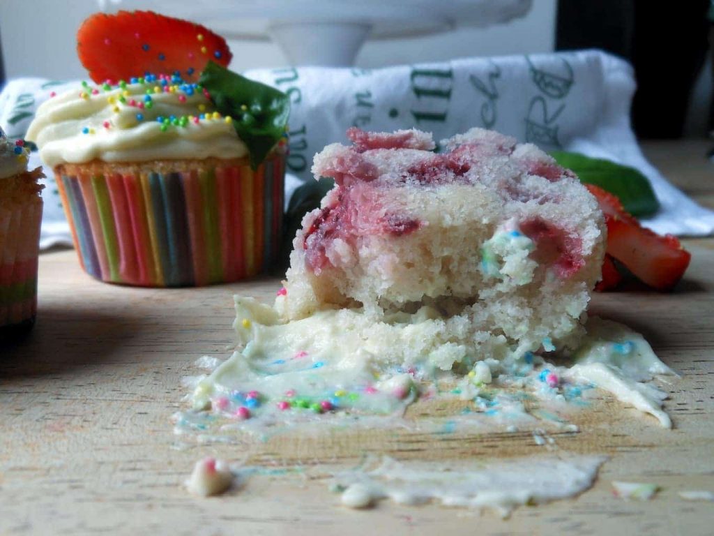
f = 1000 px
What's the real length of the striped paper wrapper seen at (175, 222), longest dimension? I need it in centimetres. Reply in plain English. Best guess, 6.3 centimeters.
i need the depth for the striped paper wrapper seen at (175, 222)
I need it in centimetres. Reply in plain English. 29.3 centimeters or so.
